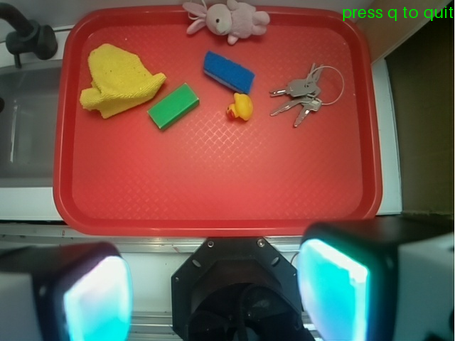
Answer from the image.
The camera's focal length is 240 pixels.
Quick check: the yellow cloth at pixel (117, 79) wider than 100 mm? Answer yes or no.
no
